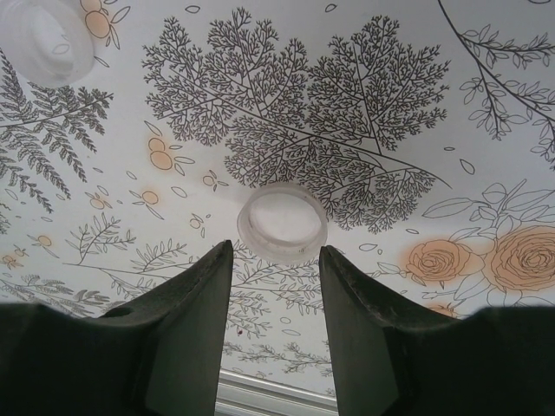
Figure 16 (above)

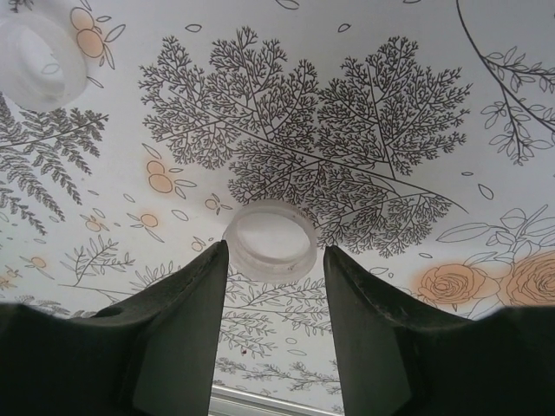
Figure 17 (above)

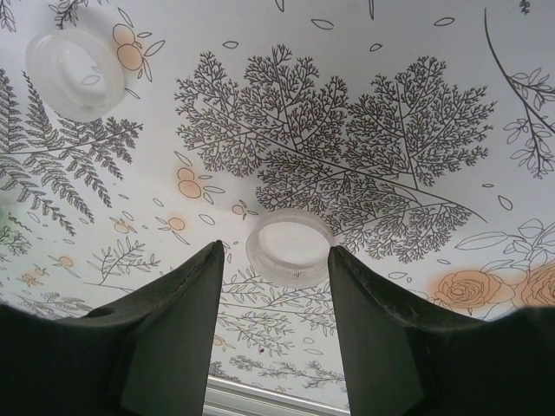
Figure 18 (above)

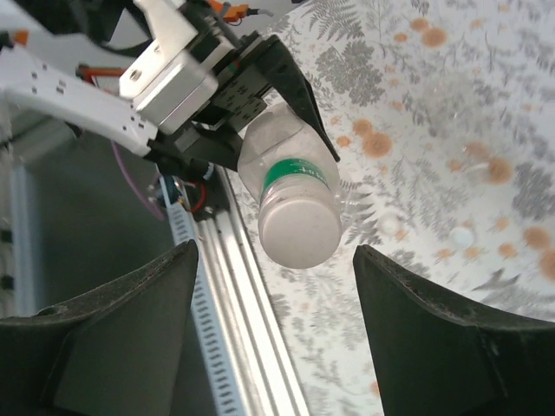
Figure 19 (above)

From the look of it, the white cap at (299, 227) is 15.7 cm from the camera.
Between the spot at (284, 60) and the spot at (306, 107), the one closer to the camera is the spot at (284, 60).
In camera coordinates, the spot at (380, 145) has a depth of 55.4 cm.
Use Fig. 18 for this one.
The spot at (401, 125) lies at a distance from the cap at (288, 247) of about 7.8 cm.
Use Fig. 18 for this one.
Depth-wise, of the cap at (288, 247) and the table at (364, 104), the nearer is the table.
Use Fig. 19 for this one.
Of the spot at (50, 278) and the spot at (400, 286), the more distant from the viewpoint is the spot at (50, 278).
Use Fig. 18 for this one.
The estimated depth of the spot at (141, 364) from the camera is 6.2 cm.
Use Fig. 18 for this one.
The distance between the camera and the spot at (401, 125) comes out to 12.7 cm.
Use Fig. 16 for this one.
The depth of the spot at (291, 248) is 17.6 cm.
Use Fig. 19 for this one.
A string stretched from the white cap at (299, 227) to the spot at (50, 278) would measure 72.1 cm.
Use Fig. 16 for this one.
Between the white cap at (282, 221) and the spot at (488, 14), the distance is 11.3 cm.
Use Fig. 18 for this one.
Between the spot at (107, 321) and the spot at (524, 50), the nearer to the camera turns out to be the spot at (107, 321).
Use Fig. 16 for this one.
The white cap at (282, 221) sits 16.9 cm from the camera.
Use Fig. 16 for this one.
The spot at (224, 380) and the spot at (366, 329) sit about 22.7 cm from each other.
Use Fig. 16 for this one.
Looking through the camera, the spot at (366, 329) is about 6.9 cm away.
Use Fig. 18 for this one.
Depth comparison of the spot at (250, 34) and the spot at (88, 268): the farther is the spot at (88, 268).
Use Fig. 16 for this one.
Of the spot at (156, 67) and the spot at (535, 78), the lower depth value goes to the spot at (535, 78).
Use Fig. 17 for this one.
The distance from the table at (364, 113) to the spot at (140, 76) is 8.5 cm.
